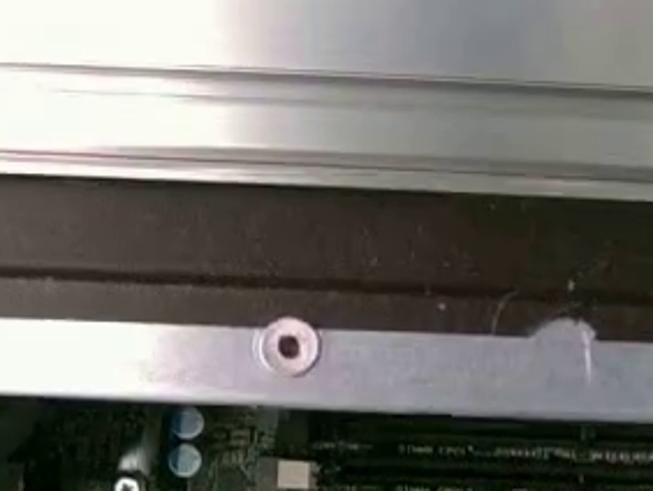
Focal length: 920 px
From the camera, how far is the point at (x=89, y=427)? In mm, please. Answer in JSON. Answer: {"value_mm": 225}
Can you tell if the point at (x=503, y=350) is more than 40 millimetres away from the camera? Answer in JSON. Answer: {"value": true}
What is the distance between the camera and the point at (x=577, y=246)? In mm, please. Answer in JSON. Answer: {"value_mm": 75}
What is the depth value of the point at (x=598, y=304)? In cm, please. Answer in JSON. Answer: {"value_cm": 7.6}
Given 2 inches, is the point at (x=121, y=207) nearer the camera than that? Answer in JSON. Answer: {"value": false}
